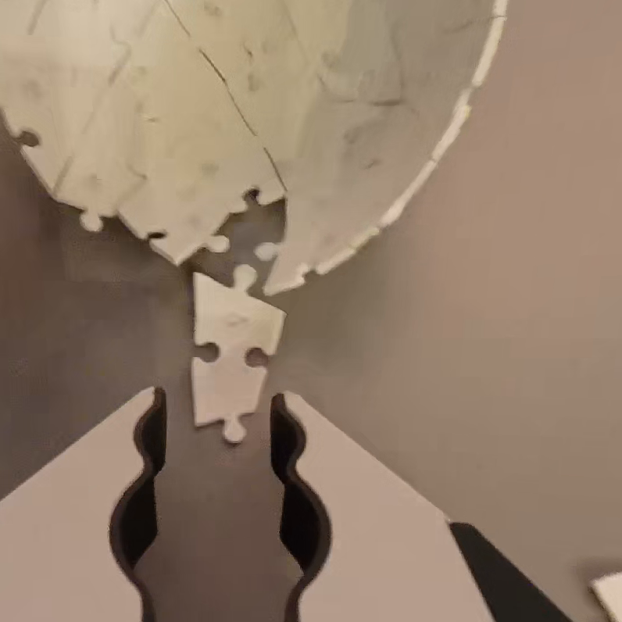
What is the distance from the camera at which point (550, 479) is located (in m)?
0.16

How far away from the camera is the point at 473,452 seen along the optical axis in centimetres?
16.2

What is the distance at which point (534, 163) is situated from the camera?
19.5 cm

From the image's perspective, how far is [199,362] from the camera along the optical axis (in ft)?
0.55

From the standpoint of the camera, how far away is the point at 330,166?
180mm

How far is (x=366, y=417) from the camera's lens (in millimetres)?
165
